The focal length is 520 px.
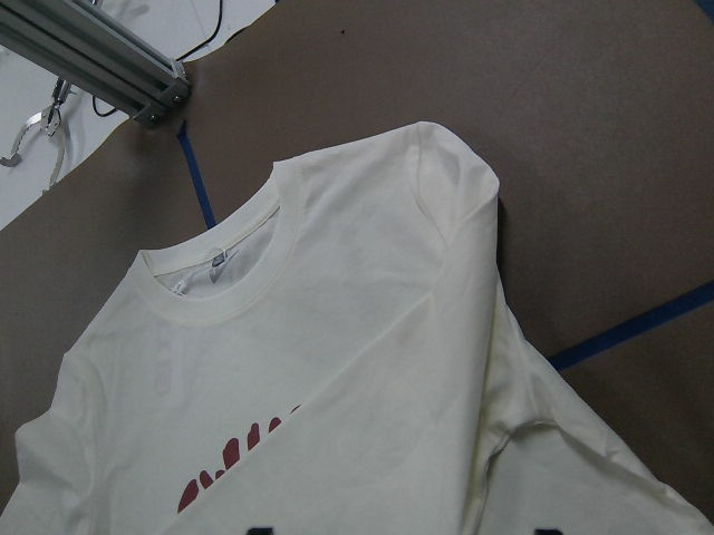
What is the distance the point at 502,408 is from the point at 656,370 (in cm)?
9.1

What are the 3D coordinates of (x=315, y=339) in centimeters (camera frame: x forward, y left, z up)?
(40.2, 3.4, -5.7)

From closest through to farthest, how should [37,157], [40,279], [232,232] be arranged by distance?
[232,232], [40,279], [37,157]

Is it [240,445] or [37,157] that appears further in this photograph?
[37,157]

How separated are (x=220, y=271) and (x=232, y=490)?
0.594 ft

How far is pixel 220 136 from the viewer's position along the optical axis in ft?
1.601

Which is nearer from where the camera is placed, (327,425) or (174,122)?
(327,425)

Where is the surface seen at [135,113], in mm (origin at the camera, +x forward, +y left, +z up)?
(504, 218, 150)

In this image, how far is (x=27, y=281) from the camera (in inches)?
22.64

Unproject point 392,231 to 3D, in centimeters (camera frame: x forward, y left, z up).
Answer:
(39.2, -2.6, 2.6)

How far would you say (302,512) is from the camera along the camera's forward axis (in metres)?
0.375

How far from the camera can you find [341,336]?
392 millimetres

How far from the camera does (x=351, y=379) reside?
0.379m

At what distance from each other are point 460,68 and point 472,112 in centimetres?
3.9

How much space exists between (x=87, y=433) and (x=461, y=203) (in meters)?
0.408

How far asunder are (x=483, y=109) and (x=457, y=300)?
147 mm

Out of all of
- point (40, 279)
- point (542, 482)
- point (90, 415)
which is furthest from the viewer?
point (40, 279)

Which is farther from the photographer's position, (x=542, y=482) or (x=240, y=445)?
(x=240, y=445)

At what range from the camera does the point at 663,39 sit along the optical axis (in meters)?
0.334

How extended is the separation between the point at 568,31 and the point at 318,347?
0.958ft

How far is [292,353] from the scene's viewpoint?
1.339 feet

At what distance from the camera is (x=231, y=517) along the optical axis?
0.401 meters

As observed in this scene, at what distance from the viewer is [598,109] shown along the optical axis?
343mm
